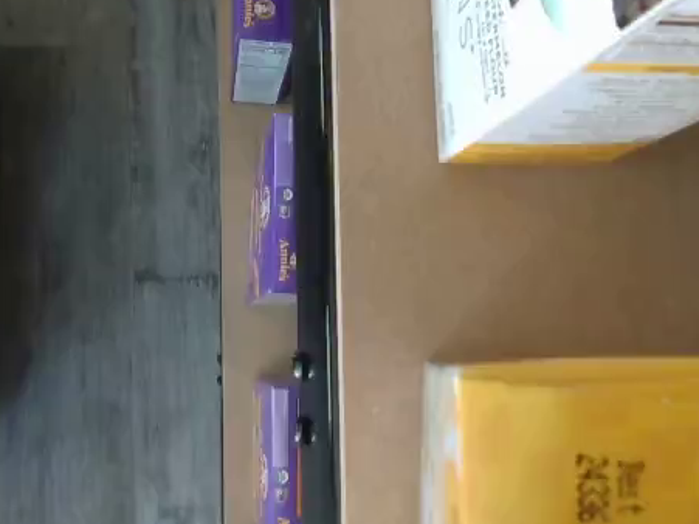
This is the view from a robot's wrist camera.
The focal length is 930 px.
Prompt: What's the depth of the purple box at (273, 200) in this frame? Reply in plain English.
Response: Close to 0.713 m.

